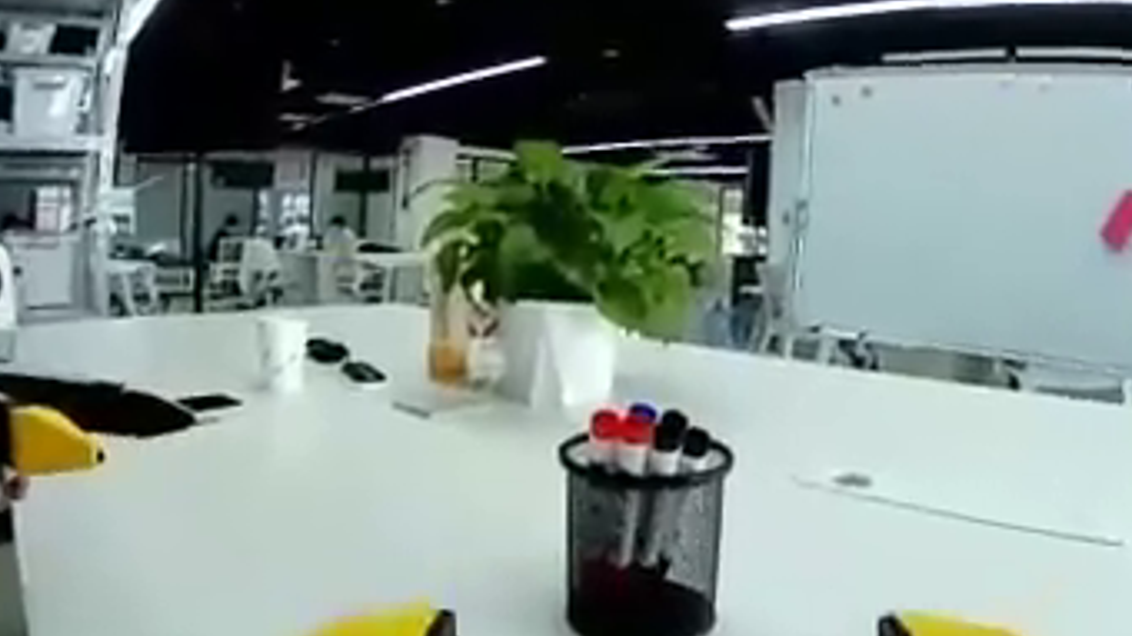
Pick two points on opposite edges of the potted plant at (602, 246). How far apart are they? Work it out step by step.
Real size ≈ 27.4 cm
Edges: (498, 309), (686, 196)
Apparent size = √((686 − 498)² + (309 − 196)²) = 219 px
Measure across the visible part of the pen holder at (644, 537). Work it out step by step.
Real size ≈ 7.4 cm
Edges: (566, 542), (716, 550)
Apparent size = √((716 − 566)² + (550 − 542)²) = 150 px
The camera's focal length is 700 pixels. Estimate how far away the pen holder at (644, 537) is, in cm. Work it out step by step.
Distance from the camera = focal length × real size / apparent size = 700 × 7.4 / 150 = 34.5 cm
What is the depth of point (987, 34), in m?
4.05
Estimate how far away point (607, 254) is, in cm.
79.6
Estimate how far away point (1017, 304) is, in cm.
123.6
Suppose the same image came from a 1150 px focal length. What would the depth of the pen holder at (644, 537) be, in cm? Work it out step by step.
Distance from the camera = focal length × real size / apparent size = 1150 × 7.4 / 150 = 56.7 cm
